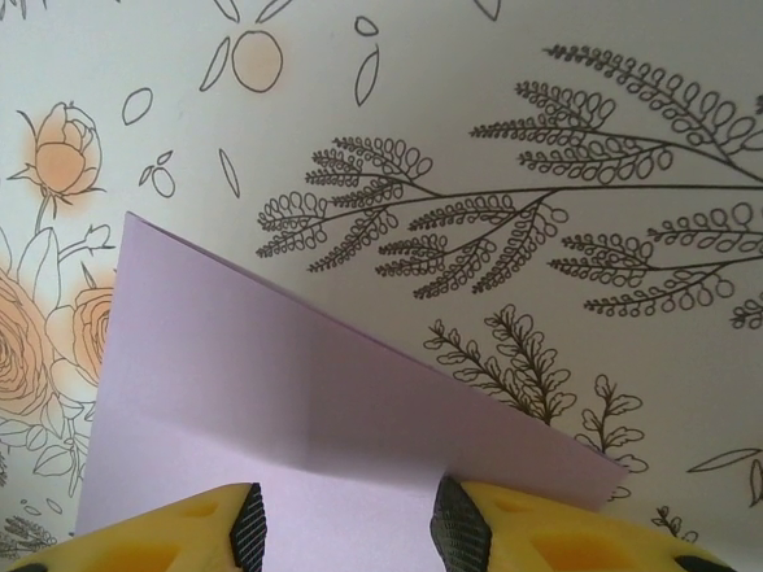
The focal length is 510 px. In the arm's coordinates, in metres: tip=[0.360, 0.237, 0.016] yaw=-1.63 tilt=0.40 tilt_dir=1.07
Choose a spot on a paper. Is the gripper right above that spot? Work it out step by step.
Paper: pixel (257, 376)
Going straight down, the gripper lands at: (366, 489)
Gap right in the picture ≈ -0.021 m
Gap up in the picture ≈ 0.021 m
Picture right, in the arm's axes = (cos(yaw), sin(yaw)) = (cos(-1.63), sin(-1.63)) = (-0.059, -0.998)
Picture up, in the arm's axes = (-sin(yaw), cos(yaw)) = (0.998, -0.059)
Move = gap right × picture right + gap up × picture up = -0.021 × (-0.059, -0.998) + 0.021 × (0.998, -0.059) = (0.022, 0.020) m
Goal = tip + move = (0.360, 0.237) + (0.022, 0.020) = (0.382, 0.257) m
Distance to move = √(0.022² + 0.020²) = 0.030 m
Lined up (within 0.02 m)? 0.030 ≥ 0.02, so no
